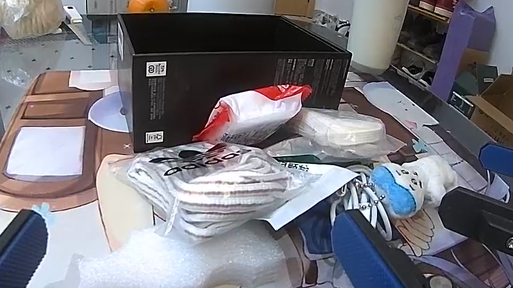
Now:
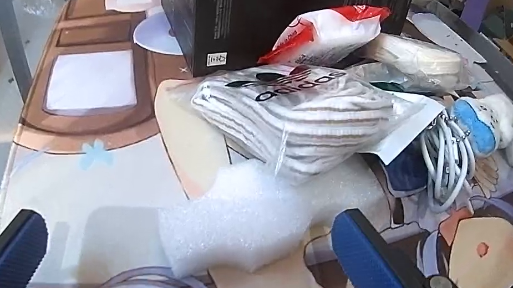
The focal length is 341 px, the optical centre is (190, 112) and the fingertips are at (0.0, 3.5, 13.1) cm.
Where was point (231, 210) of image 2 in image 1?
[136, 264]
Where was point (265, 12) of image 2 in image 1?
[198, 94]
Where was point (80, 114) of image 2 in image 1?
[33, 180]
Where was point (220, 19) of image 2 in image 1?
[155, 101]
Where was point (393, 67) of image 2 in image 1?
[313, 140]
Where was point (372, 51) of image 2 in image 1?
[297, 126]
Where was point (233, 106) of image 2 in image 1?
[155, 179]
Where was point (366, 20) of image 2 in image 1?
[288, 99]
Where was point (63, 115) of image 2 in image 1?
[19, 180]
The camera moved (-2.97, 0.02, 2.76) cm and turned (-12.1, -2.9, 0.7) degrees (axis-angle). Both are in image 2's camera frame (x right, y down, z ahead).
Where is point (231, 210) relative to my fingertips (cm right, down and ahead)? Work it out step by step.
In image 1: (136, 264)
Lens distortion: noticeable, but triangulation still works here
Without the rotation = (136, 264) rotated by (12.1, 2.9, -0.7) degrees = (158, 184)
Shift in x = 158 - 231 = -73 px
Pixels from centre = 158 - 190 = -32 px
Depth = (focal length × move right - pixels from centre × move ahead) / shift = (341 × (-2.97) - (-32) × 2.76) / (-73) = (-1012.77 - (-88.32)) / (-73) = -924.45 / (-73) = 12.7 cm
Right of the camera = (x - centre x) × depth / focal length = (231 - 190) × 12.7 / 341 = 1.5 cm
Down from the camera = (y - centre y) × depth / focal length = (210 - 112) × 12.7 / 341 = 3.6 cm
Offset = (right, down, depth) - fingertips = (1.5, 3.6, 12.7) - (0.0, 3.5, 13.1) = (1.5, 0.1, -0.4) cm
Between the fingers? yes
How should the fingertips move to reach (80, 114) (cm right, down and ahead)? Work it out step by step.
In image 1: (33, 180)
Lens distortion: too large to triangulate
Depth ≈ 18.7 cm
Right of the camera ≈ -6.3 cm
Down from the camera ≈ 0.1 cm
Offset = (right, down, depth) - fingertips = (-6.3, 0.1, 18.7) - (0.0, 3.5, 13.1) = (-6.3, -3.4, 5.6) cm
Between the fingers? no
